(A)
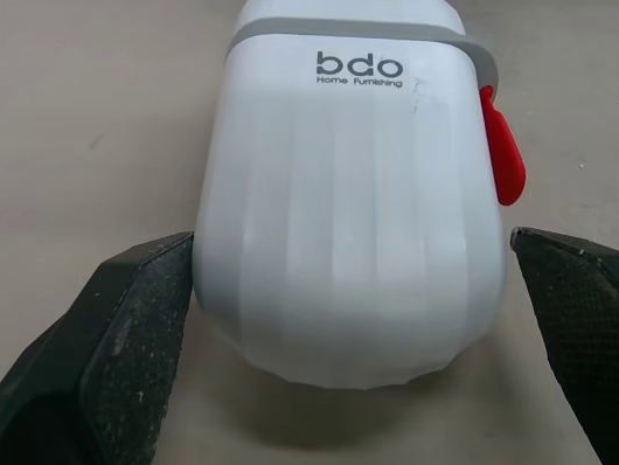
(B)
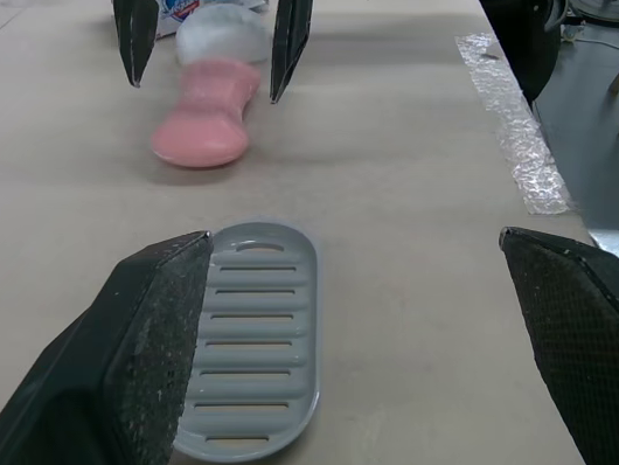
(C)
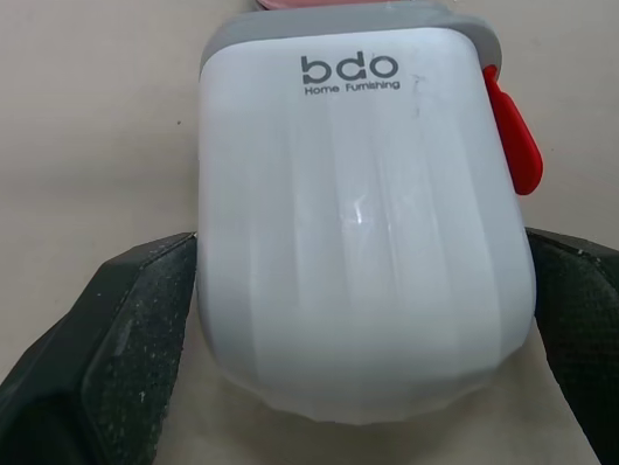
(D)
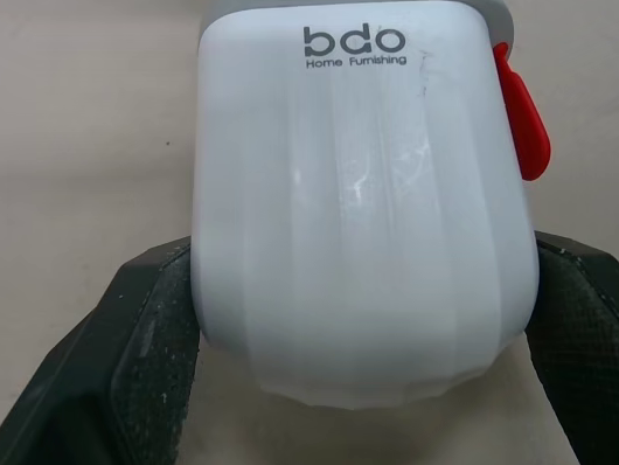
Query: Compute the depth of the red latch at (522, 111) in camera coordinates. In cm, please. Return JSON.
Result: {"result_cm": 9.5}
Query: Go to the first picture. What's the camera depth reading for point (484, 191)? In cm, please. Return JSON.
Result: {"result_cm": 8.5}
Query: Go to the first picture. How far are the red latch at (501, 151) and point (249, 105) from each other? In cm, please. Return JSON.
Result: {"result_cm": 6.1}
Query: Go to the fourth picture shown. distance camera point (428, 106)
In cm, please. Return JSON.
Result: {"result_cm": 7.9}
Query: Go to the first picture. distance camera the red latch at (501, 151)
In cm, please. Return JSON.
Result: {"result_cm": 10.9}
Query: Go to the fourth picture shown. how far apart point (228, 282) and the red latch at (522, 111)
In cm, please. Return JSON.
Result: {"result_cm": 7.1}
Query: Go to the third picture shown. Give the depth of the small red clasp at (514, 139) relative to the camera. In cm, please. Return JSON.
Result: {"result_cm": 10.1}
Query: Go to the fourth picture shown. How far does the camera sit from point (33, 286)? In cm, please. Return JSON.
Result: {"result_cm": 11.8}
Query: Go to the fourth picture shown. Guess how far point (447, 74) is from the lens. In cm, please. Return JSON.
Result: {"result_cm": 8.1}
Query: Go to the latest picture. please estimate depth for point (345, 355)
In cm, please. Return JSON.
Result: {"result_cm": 6.9}
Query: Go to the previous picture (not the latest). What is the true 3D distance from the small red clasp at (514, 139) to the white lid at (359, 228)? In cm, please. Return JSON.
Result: {"result_cm": 4.9}
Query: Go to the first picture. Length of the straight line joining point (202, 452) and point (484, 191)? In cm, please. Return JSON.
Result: {"result_cm": 7.7}
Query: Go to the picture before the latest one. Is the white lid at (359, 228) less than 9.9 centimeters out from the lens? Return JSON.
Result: {"result": true}
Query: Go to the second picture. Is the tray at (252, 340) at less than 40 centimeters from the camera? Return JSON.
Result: {"result": true}
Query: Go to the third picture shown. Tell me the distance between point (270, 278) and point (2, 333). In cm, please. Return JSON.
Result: {"result_cm": 8.2}
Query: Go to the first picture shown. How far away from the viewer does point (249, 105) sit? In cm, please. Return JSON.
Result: {"result_cm": 9.7}
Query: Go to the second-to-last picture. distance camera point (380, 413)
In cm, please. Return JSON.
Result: {"result_cm": 7.7}
